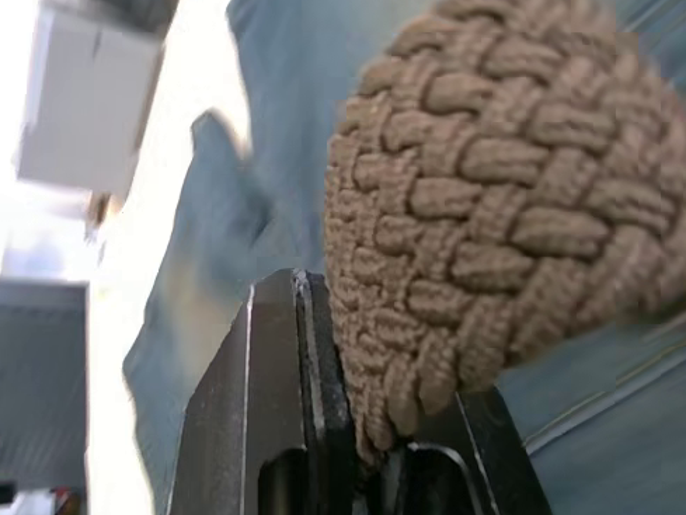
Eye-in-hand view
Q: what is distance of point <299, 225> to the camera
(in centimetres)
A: Around 27.7 cm.
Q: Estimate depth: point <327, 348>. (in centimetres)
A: Around 6.7 cm.
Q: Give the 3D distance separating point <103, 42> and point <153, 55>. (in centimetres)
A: Around 5.1 cm.
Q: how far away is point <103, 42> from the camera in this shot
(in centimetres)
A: Around 54.4 cm.
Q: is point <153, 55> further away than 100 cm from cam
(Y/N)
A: N.
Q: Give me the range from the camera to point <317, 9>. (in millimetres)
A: Around 302 mm.
